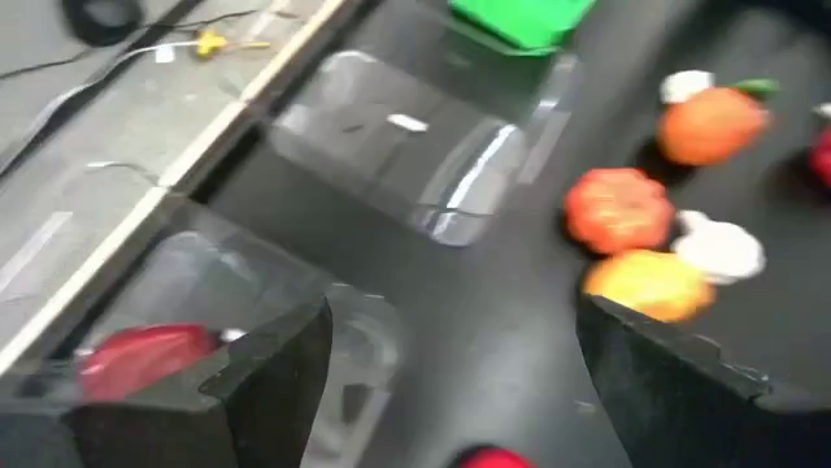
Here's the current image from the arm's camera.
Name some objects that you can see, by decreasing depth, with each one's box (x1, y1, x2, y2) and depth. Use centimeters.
- yellow connector: [196, 30, 229, 58], 148.9 cm
- white small object: [155, 44, 175, 64], 147.8 cm
- green plastic object: [732, 79, 780, 99], 45.1 cm
- white small object: [661, 70, 714, 104], 44.2 cm
- clear plastic container: [269, 0, 579, 246], 43.3 cm
- white small object: [387, 113, 428, 133], 43.1 cm
- orange pumpkin: [658, 87, 770, 166], 37.9 cm
- white small object: [671, 211, 766, 285], 35.9 cm
- orange pumpkin: [564, 168, 674, 254], 35.3 cm
- orange fruit: [583, 250, 714, 322], 33.1 cm
- red vegetable: [81, 325, 218, 400], 28.8 cm

